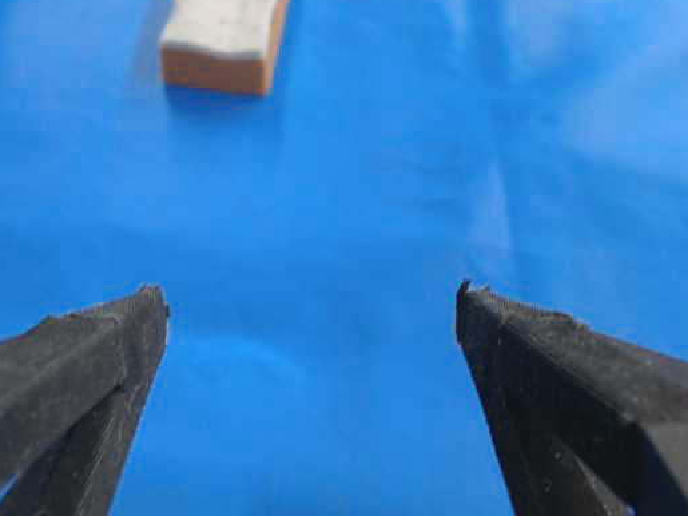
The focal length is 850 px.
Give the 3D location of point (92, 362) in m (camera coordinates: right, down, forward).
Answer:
(-0.037, 0.016, 0.124)

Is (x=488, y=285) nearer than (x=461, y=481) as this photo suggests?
No

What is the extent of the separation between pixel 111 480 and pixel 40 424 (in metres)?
0.033

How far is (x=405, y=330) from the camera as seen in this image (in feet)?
1.200

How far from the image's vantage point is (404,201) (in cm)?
41.0

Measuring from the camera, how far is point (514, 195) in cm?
41.6

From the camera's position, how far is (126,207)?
1.288 ft

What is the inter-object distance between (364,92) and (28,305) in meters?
0.206

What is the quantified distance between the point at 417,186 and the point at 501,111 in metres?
0.073

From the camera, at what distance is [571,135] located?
1.460ft

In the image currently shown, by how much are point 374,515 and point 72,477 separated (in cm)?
20.4

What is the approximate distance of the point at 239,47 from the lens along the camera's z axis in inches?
16.58

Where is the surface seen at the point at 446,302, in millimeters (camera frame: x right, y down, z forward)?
(45, 20, 376)

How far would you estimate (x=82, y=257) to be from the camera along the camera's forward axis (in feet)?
1.222

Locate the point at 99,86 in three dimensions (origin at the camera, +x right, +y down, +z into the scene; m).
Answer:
(-0.128, -0.090, 0.441)

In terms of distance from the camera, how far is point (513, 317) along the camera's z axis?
0.139 m

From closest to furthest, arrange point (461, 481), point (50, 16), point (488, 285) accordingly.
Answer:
point (461, 481)
point (488, 285)
point (50, 16)

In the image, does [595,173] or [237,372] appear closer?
[237,372]

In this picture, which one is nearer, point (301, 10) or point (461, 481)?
point (461, 481)

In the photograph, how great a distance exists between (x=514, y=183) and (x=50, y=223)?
0.729 ft

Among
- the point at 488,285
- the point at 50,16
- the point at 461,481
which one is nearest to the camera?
the point at 461,481

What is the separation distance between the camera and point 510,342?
0.438ft

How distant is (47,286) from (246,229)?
0.302 feet
